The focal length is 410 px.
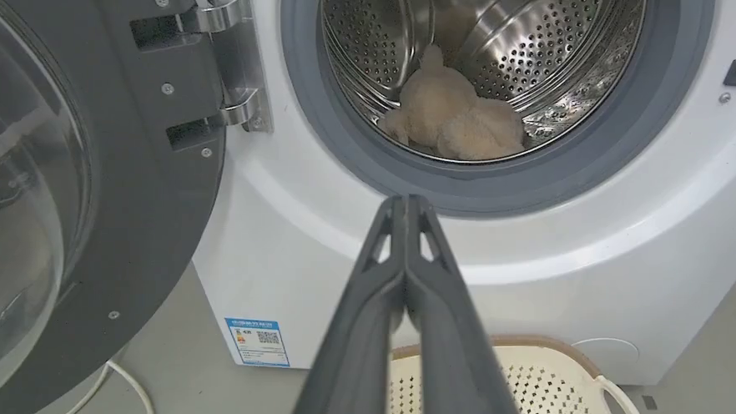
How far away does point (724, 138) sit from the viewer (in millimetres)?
321

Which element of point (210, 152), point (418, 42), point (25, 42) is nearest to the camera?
point (25, 42)

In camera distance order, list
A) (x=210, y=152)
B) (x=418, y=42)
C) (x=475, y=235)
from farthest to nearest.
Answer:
(x=418, y=42)
(x=475, y=235)
(x=210, y=152)

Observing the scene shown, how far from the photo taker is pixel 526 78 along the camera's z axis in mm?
679

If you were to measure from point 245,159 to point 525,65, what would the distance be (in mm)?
511

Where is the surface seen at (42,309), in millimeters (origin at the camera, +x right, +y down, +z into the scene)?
(-189, 59, 257)

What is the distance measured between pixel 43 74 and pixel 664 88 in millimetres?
438

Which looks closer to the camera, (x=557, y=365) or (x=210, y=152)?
(x=210, y=152)

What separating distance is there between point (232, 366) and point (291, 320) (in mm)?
188

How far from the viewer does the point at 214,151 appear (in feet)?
1.095

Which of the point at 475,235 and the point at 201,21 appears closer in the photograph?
the point at 201,21

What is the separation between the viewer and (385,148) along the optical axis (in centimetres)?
45.5

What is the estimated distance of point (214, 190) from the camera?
0.352m

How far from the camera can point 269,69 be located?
1.151ft

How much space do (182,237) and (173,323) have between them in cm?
43.6

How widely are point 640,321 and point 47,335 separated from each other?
1.902 feet

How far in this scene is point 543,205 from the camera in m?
0.399

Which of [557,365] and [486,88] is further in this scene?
[486,88]

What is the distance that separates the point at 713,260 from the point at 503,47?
0.446m

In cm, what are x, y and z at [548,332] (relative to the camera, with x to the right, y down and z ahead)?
(22.1, 15.6, 49.0)

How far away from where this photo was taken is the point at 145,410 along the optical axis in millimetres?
613

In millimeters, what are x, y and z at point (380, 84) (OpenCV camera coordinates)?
(16, -201, 662)

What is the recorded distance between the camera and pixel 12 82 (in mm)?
241
